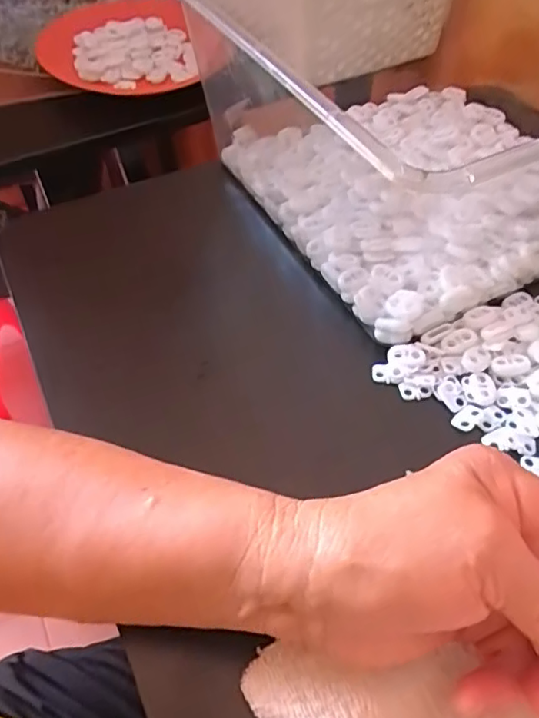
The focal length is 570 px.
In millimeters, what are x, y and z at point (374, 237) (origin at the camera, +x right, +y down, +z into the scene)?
(72, -83, 388)

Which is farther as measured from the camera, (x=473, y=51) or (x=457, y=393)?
(x=473, y=51)

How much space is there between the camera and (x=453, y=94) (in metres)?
0.536

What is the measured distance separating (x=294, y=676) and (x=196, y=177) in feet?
1.265

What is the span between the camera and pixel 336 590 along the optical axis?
195 millimetres

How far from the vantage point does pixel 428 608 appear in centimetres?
18.9

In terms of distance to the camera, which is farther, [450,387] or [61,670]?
[61,670]

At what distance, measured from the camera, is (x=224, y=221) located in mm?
459

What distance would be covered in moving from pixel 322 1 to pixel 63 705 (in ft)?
1.929

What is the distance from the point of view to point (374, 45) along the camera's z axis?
0.566 metres

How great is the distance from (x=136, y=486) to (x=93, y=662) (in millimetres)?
279

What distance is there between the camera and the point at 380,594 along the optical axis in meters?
0.191

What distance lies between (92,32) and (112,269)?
0.279 metres

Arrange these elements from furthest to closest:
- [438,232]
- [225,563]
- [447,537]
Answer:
[438,232]
[225,563]
[447,537]

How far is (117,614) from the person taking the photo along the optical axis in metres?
0.237

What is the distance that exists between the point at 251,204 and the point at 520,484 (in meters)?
0.321

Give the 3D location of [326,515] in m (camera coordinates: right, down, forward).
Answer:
(0.021, 0.057, 0.210)

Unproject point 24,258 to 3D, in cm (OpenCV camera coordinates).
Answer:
(-19.6, -8.1, 46.3)

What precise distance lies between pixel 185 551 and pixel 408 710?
109 millimetres

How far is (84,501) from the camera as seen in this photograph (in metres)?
0.236

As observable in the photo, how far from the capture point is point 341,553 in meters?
0.197

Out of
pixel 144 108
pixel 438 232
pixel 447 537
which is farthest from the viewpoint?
pixel 144 108

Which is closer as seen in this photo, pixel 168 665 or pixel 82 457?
pixel 82 457
